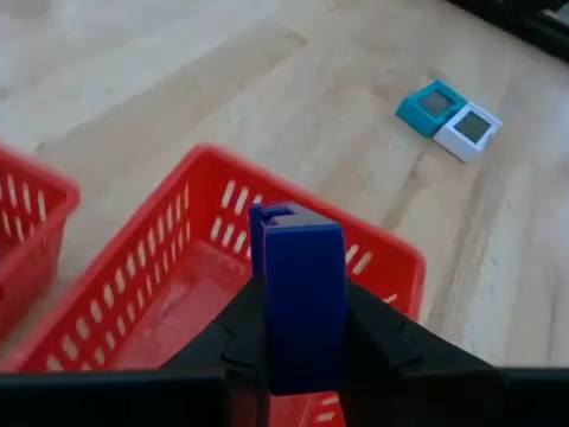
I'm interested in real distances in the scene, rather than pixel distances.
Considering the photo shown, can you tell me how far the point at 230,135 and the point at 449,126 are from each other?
187 mm

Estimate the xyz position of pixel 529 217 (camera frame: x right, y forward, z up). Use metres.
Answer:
(0.195, 0.317, -0.003)

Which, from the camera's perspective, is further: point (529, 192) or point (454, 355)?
point (529, 192)

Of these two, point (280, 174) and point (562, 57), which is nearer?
point (280, 174)

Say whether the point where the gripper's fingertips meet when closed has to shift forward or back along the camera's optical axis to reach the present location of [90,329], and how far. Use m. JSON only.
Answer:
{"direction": "forward", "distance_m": 0.023}

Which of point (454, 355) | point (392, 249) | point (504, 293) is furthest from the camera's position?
point (504, 293)

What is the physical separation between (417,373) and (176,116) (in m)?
0.242

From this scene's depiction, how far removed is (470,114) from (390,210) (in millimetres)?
148

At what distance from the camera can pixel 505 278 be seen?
0.885 feet

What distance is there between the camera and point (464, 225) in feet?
0.943

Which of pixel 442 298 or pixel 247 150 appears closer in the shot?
pixel 442 298

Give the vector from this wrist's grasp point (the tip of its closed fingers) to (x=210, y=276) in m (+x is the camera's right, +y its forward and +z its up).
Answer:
(-0.042, 0.089, -0.013)

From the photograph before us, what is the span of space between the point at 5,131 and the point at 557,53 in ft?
2.095

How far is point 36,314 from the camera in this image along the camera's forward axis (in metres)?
0.163

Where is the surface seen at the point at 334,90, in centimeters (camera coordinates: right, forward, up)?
(4.3, 33.8, 10.7)

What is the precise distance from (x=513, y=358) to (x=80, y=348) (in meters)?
0.234

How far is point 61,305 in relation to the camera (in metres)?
0.116

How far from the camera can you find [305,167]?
27.1 cm

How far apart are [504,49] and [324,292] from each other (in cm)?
56.0

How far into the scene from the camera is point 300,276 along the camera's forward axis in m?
0.078

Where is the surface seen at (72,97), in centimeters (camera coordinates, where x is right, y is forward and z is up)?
(-13.9, 24.2, 7.6)

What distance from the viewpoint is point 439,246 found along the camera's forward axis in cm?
26.8

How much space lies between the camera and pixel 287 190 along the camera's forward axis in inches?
6.76

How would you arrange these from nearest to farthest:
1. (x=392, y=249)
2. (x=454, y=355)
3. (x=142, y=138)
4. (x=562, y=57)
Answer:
(x=454, y=355), (x=392, y=249), (x=142, y=138), (x=562, y=57)

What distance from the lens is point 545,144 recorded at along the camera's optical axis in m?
0.397

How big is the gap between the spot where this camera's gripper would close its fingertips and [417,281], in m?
0.073

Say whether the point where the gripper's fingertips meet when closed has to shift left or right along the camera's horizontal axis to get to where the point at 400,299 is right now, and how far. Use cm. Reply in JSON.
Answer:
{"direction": "right", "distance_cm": 4.4}
